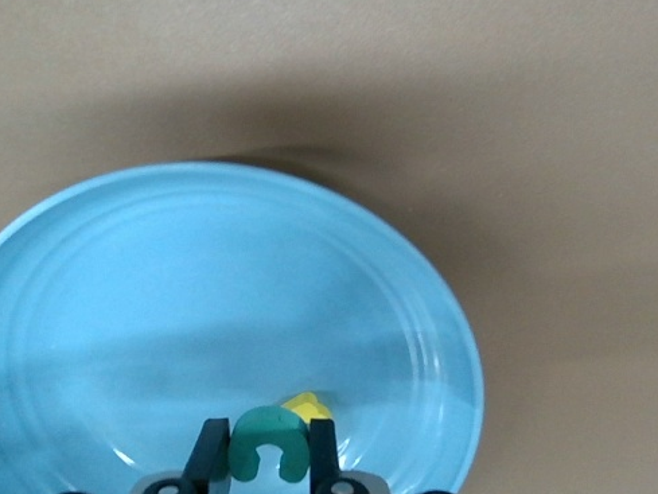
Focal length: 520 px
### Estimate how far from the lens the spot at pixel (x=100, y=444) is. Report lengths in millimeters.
210 millimeters or so.

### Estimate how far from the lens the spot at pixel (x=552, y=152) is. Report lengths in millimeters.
I'd estimate 186 millimeters.

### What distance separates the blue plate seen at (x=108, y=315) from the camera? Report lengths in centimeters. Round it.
19 centimeters.

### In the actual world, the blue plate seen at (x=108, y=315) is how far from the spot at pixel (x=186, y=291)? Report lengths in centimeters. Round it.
3 centimeters

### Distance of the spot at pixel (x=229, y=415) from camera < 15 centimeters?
no

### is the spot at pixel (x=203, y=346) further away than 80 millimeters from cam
yes

